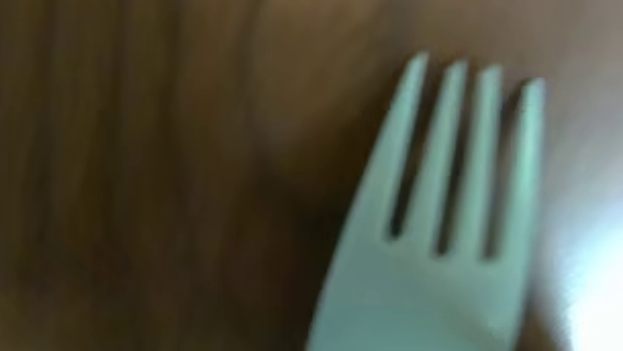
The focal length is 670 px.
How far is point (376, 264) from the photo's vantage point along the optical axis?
0.084 meters

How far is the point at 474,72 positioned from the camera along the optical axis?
89mm

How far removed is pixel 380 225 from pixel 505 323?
0.020 m

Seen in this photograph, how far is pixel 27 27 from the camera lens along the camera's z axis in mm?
88

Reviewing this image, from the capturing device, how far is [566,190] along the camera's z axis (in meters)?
0.092

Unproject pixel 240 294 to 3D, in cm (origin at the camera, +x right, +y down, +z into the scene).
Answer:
(-1.1, 1.8, 9.6)

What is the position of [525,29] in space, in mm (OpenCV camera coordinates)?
(27, -18, 87)

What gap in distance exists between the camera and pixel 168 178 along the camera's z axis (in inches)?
3.64

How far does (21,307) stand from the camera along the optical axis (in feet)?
0.319

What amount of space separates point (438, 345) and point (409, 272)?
0.033 feet

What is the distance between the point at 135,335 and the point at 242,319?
17 millimetres

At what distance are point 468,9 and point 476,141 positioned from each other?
0.055 feet

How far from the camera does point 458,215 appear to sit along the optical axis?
0.086 meters

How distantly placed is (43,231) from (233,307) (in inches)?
1.19

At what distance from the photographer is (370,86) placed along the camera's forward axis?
0.293ft

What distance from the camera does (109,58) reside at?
0.292 feet

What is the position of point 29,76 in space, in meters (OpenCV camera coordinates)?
(-0.039, -0.014, 0.090)
